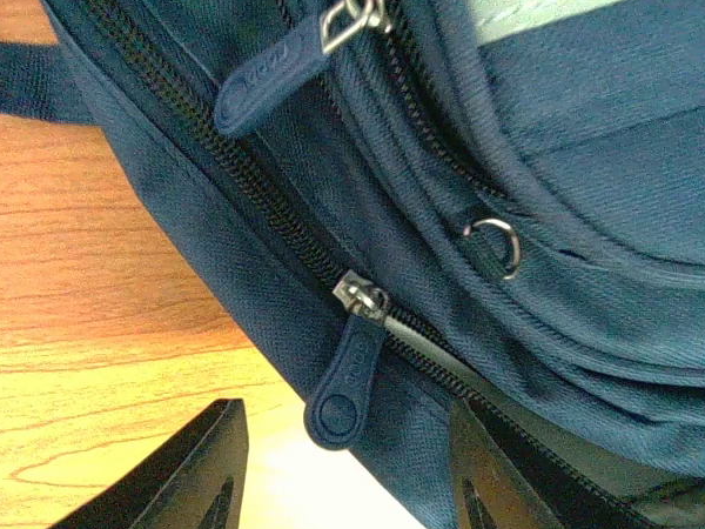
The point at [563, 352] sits 95 mm from the camera.
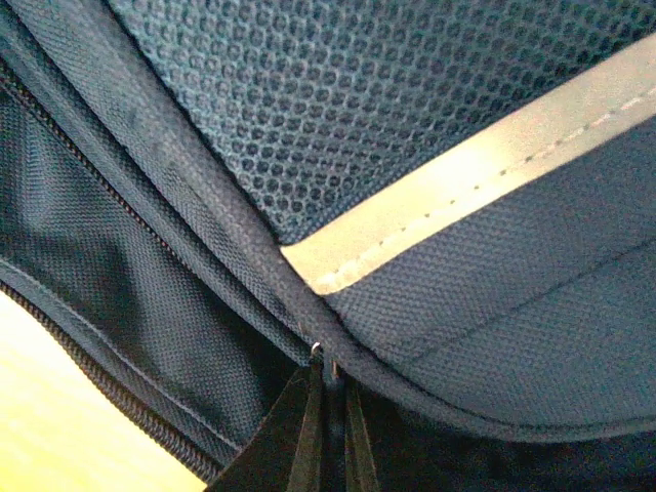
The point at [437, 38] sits 49 mm from the camera.
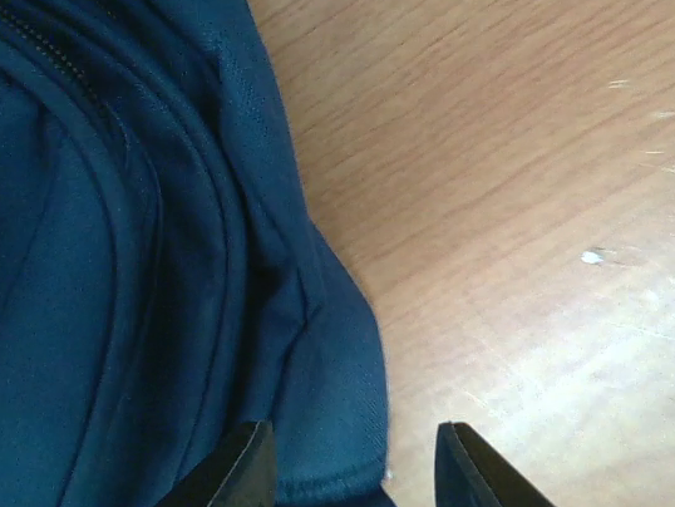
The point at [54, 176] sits 102 mm from the camera.
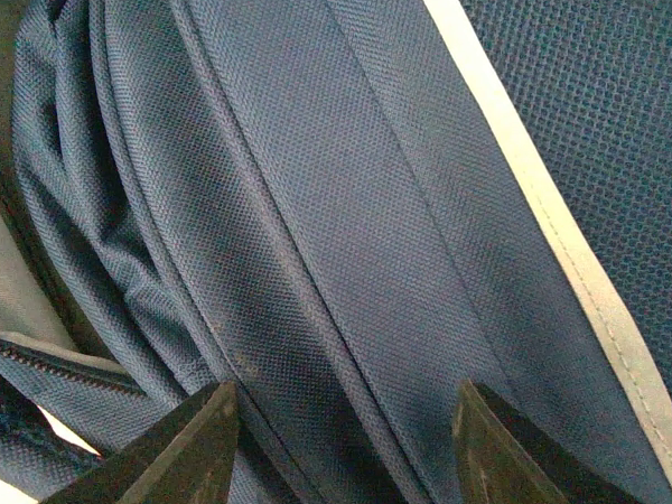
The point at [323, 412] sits 102 mm from the camera.
